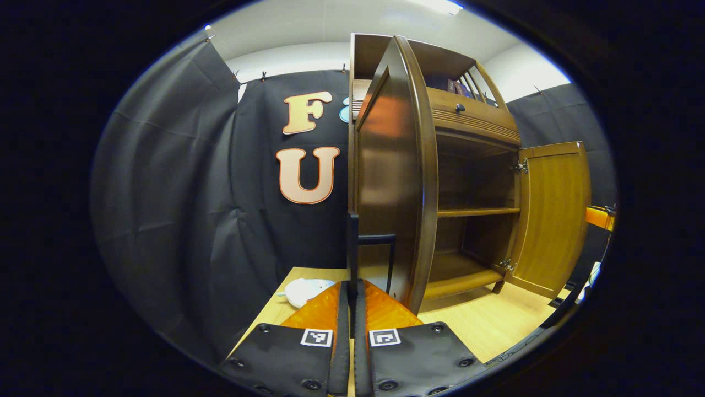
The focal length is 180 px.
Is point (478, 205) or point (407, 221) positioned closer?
point (407, 221)

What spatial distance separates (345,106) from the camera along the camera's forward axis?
80.6cm

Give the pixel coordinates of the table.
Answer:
[495, 331]

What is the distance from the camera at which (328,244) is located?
2.861 feet

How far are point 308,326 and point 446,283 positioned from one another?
554mm

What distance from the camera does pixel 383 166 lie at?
20.9 cm

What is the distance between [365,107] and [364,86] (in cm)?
14.8

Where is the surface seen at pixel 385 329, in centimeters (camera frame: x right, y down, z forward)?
(1.8, 7.4, 6.6)

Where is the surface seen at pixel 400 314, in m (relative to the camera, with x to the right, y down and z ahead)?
(0.030, 0.076, 0.081)

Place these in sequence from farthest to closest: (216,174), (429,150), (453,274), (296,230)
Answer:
(296,230)
(216,174)
(453,274)
(429,150)

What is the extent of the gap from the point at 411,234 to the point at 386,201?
0.074 metres

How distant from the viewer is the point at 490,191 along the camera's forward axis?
514mm

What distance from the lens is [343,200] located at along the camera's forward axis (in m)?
0.840

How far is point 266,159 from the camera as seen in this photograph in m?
0.815

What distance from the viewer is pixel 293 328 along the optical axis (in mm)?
63

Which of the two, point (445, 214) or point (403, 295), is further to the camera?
point (445, 214)

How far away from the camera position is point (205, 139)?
558 mm

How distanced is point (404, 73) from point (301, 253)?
0.939 m
